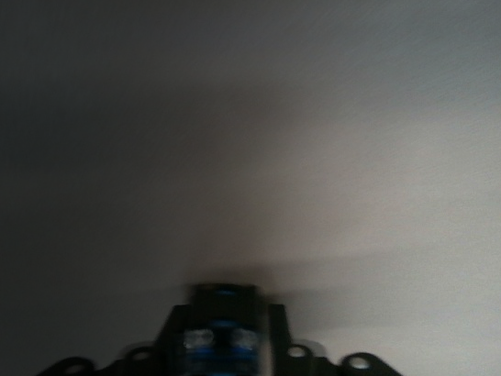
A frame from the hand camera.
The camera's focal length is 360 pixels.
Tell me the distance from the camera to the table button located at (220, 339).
13.0 centimetres
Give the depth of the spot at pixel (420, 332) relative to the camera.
16.3 centimetres
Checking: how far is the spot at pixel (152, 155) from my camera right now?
13.5 centimetres
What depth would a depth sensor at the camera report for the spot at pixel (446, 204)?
14.1 centimetres
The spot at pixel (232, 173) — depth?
13.7 centimetres
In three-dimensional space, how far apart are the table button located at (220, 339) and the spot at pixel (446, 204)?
10.3 centimetres
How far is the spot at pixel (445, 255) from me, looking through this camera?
14.9 centimetres
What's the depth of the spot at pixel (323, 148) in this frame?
13.4 centimetres
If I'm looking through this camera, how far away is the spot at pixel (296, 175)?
13.8 centimetres
